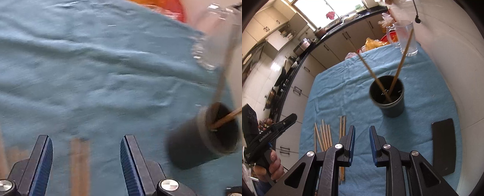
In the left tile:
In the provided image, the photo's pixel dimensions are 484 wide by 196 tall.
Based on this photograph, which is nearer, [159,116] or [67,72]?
[67,72]

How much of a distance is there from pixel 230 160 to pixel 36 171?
44.9 cm

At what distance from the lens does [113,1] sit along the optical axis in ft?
1.642

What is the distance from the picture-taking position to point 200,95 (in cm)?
47.9

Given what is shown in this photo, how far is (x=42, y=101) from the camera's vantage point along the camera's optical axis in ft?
1.000

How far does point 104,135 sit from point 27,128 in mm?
109

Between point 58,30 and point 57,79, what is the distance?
104mm

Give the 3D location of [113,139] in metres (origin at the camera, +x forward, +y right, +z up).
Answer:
(0.332, -0.009, -0.061)

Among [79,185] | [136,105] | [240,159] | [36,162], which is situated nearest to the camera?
[36,162]

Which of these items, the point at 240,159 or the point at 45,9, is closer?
the point at 45,9

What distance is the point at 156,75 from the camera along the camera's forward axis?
0.440 meters

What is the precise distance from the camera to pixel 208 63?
1.781 ft

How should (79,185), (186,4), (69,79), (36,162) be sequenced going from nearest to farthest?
(36,162)
(79,185)
(69,79)
(186,4)

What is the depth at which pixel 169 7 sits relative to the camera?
0.903 m

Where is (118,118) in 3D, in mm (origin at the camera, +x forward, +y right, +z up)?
(354, -3, -31)

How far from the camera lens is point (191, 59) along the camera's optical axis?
53.7 cm

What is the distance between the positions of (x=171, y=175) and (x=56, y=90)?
22.4cm

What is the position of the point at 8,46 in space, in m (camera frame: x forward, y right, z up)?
(0.317, -0.173, 0.080)

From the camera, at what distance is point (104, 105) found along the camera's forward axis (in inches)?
13.84

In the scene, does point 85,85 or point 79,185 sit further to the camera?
point 85,85

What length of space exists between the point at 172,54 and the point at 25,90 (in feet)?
1.097

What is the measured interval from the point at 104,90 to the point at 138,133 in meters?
0.087

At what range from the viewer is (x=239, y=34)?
0.454m
